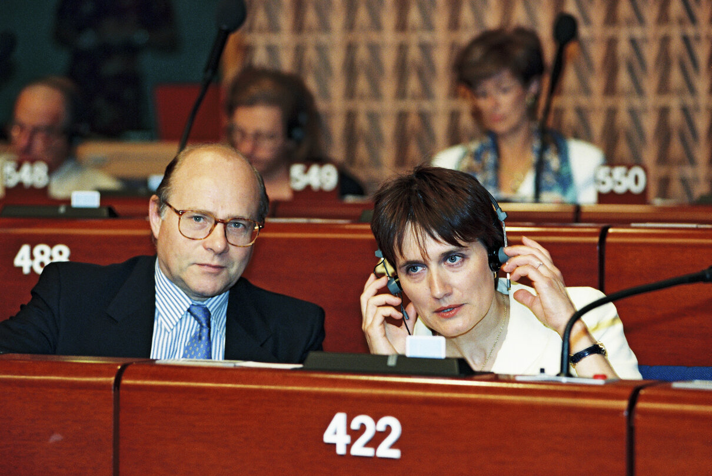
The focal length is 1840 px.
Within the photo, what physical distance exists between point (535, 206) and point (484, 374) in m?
2.69

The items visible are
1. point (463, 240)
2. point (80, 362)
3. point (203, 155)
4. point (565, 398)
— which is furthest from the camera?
point (203, 155)

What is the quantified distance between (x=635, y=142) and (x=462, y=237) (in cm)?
571

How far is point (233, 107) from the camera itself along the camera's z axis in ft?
25.4

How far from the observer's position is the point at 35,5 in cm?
1150

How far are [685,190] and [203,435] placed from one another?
277 inches

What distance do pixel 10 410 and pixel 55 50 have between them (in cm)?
920

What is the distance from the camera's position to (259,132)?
763 cm

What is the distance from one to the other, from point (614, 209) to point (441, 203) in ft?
4.57

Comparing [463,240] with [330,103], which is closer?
[463,240]

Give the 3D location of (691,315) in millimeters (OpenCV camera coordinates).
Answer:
(714, 165, 3908)

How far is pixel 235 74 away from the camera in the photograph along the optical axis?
9891 mm

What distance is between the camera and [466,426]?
2.16 m

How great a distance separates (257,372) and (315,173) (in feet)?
11.2

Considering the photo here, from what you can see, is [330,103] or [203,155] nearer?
[203,155]

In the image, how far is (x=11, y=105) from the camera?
1180 centimetres

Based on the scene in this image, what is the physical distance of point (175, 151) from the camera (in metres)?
10.2

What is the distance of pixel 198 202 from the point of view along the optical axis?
4176 mm

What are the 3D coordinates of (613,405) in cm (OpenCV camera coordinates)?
(29, 19, 205)

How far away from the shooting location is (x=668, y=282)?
2.49 metres

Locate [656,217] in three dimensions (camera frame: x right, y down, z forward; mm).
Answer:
(791, -53, 4828)

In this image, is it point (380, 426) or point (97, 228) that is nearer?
point (380, 426)

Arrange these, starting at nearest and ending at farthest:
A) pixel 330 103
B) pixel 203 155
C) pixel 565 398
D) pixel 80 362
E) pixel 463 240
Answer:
pixel 565 398 < pixel 80 362 < pixel 463 240 < pixel 203 155 < pixel 330 103
